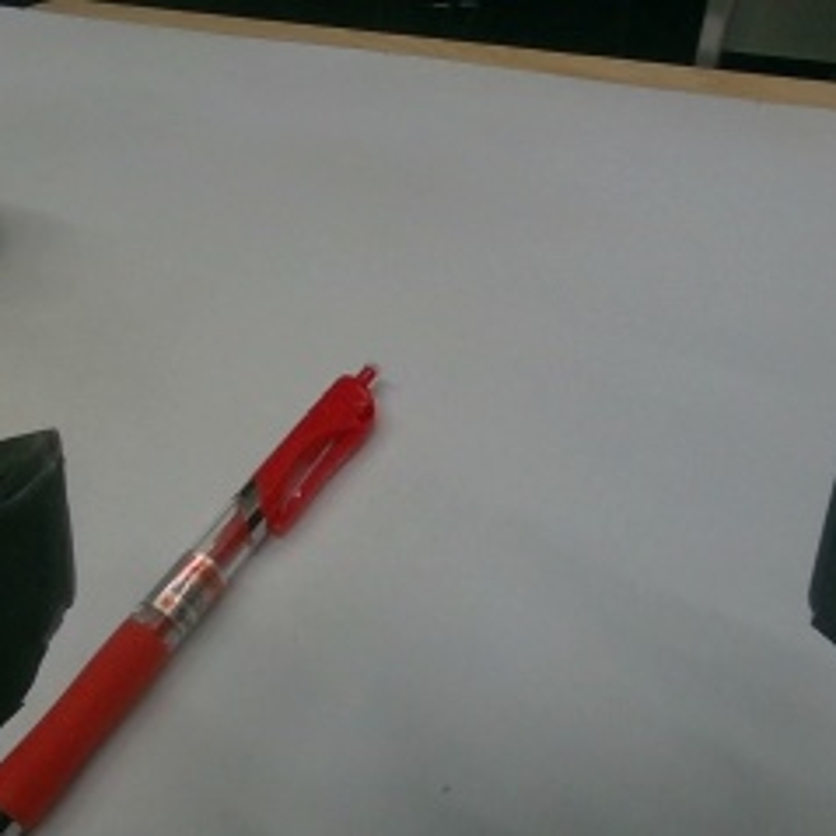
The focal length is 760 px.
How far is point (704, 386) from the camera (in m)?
0.210
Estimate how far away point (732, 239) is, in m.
0.264
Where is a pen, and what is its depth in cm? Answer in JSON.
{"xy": [22, 792], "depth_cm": 13.0}
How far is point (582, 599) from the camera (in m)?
0.162
